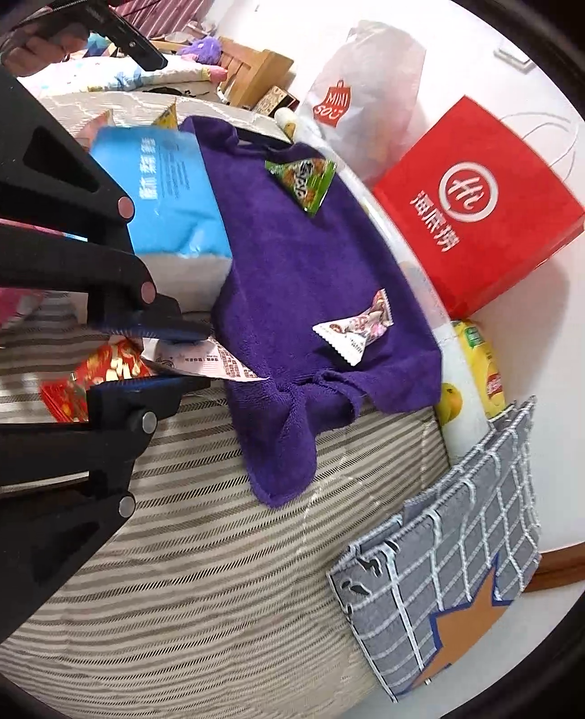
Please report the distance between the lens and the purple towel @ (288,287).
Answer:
The camera is 21.7 cm from the purple towel @ (288,287).
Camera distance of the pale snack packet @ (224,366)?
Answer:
Roughly 11.6 cm.
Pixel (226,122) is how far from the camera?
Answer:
It's about 24.3 cm away.
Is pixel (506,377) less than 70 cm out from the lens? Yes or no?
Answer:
Yes
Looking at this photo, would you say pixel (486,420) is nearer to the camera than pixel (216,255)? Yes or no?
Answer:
No
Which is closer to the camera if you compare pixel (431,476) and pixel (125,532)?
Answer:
Pixel (125,532), it seems.
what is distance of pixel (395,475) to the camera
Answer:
Approximately 20.4 cm.
